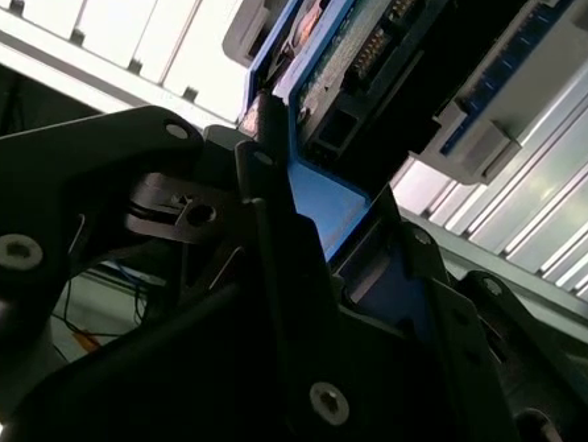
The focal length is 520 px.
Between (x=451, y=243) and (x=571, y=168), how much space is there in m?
0.103

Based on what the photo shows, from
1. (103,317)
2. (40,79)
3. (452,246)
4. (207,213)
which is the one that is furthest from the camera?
(103,317)

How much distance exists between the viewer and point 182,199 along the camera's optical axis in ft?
0.373

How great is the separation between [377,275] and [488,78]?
0.246 metres

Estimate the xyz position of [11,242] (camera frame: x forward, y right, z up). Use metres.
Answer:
(0.071, -0.039, -0.003)

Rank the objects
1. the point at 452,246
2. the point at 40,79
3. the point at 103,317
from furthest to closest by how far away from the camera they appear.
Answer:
the point at 103,317, the point at 452,246, the point at 40,79

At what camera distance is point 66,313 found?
137.2cm

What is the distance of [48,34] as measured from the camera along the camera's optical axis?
1.058ft

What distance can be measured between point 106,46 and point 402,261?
283 mm

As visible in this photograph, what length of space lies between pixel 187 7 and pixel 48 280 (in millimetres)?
284

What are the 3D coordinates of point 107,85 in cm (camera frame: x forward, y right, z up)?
(34.3, -12.6, 9.2)

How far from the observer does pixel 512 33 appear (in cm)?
32.0

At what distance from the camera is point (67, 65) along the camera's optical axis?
0.335 m

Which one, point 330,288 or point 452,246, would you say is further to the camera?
point 452,246

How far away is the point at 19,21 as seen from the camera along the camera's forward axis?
12.47 inches

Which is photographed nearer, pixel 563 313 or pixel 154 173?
pixel 154 173

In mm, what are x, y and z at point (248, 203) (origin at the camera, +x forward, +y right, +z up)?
(100, -9, 3)

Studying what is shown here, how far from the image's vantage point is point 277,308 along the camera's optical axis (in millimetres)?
79

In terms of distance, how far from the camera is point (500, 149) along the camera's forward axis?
0.341 m

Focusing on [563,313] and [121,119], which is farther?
[563,313]

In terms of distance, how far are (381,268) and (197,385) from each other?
68 mm

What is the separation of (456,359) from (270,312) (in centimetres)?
3.3

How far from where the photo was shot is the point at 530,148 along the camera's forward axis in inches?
14.70
